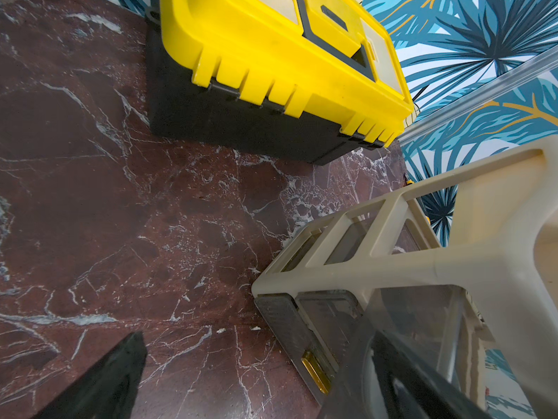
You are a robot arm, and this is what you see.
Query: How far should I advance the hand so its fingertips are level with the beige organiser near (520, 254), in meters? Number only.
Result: 0.034
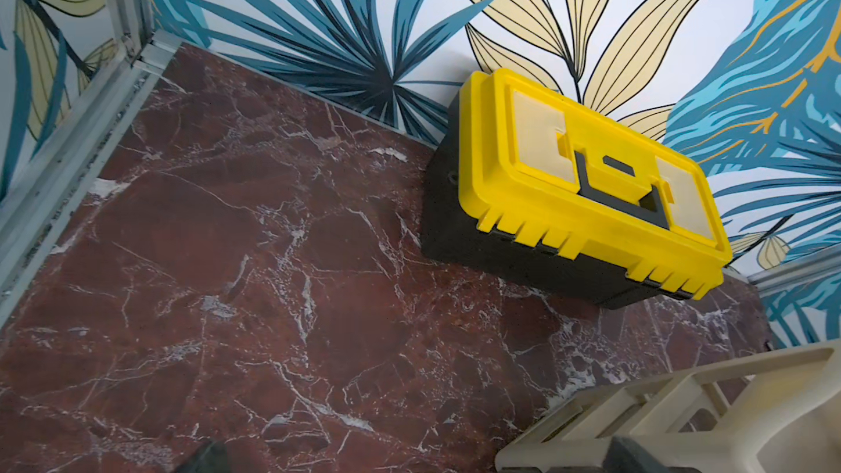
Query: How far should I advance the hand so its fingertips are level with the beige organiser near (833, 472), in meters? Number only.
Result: 0.115
